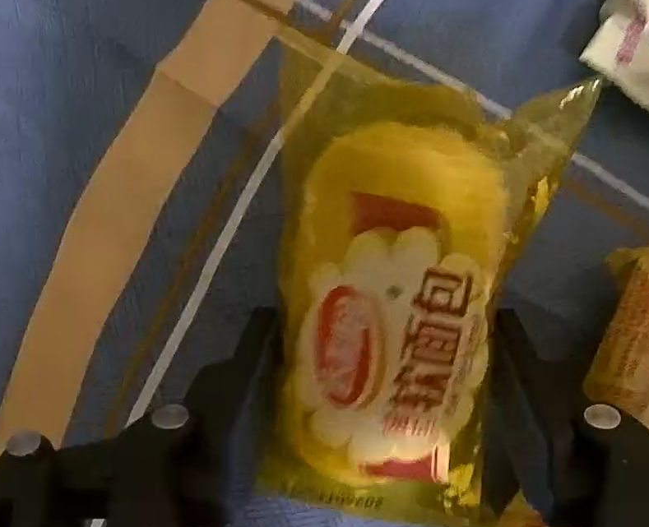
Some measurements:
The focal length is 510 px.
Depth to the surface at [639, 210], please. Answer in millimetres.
About 122 mm from the camera.
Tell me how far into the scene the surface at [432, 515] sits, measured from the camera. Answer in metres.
About 0.097 m.
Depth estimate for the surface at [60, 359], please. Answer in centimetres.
Approximately 13.3 cm.
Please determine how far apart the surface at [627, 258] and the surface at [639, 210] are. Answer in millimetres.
About 17 mm apart.
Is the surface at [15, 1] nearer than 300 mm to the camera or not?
Yes
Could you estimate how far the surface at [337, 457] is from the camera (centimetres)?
Its depth is about 9.3 cm.
